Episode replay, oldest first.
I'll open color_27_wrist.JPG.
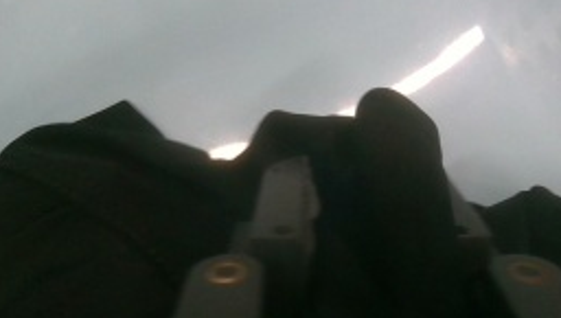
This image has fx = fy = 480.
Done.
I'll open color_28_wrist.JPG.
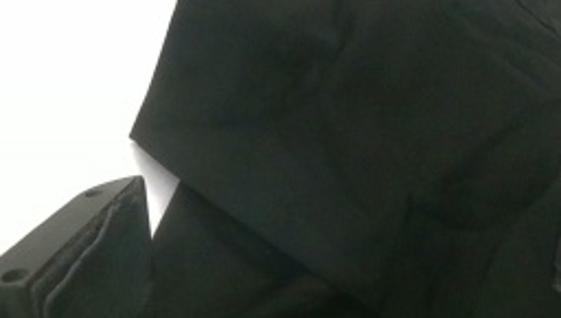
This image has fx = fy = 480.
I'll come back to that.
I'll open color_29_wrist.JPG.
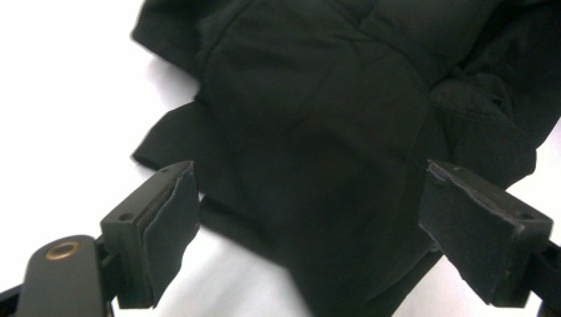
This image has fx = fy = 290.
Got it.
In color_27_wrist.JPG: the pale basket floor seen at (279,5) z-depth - 12 cm.
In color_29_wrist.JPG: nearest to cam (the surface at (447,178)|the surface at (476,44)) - The surface at (447,178).
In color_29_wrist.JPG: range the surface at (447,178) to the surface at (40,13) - 29 cm.
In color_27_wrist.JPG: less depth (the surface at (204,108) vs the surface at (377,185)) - The surface at (377,185).
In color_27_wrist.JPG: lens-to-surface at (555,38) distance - 12 cm.
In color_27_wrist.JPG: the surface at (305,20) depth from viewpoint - 12 cm.
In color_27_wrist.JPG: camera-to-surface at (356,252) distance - 7 cm.
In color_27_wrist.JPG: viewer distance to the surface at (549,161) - 12 cm.
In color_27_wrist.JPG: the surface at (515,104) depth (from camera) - 12 cm.
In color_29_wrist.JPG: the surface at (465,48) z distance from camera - 19 cm.
